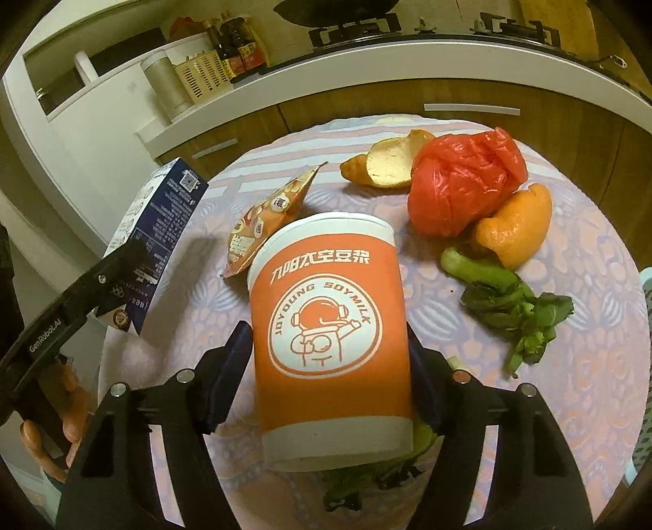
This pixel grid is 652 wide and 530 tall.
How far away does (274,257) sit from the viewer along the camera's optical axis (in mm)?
115

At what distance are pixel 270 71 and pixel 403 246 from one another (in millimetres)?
415

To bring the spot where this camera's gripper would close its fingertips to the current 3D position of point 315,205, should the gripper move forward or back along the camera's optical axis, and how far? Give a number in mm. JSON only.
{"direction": "forward", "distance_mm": 96}

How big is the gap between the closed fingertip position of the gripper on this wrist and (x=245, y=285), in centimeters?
9.6

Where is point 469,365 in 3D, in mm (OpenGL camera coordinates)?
(78, -54, -112)

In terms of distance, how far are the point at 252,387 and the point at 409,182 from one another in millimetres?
194

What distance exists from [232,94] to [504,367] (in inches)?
18.81

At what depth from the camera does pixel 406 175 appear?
197 mm

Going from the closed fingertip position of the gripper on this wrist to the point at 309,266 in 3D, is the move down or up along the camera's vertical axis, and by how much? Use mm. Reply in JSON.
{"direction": "up", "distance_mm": 36}

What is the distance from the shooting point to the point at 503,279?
0.360 ft

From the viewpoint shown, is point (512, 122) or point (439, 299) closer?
point (439, 299)

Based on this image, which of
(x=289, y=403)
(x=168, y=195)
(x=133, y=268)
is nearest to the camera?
(x=289, y=403)

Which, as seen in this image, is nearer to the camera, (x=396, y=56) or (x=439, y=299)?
(x=439, y=299)

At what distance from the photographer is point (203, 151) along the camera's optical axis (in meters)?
0.456

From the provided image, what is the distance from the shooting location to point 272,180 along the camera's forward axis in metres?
0.277

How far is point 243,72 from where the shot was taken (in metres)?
0.604

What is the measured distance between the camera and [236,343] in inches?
3.69

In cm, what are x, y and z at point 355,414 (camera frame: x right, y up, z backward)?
(1.0, -4.8, -7.1)

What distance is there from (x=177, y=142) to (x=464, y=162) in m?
0.566

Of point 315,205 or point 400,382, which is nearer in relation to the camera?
point 400,382

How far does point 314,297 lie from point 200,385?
5.4 cm

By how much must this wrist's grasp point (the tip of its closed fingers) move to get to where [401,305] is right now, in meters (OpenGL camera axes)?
(0.032, 0.019, 0.025)

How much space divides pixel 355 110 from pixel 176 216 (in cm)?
29.5

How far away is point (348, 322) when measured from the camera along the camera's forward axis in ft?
0.290

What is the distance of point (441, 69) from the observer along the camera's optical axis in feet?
0.713

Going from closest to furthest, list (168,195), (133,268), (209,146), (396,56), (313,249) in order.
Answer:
(313,249)
(133,268)
(168,195)
(396,56)
(209,146)

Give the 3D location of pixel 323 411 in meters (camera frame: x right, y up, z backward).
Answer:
(-0.001, -0.048, -0.072)
